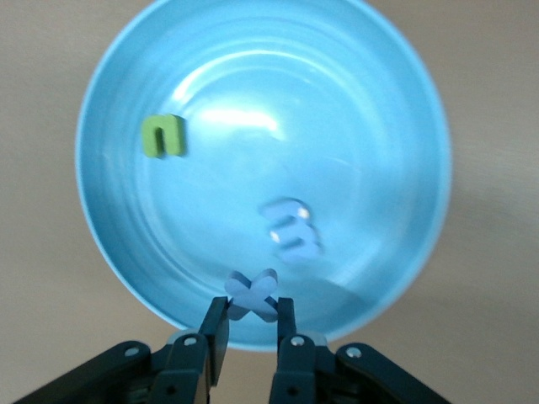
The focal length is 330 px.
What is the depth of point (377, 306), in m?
0.181
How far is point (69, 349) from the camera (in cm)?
23.7
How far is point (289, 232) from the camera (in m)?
0.194
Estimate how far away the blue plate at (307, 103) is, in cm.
17.8
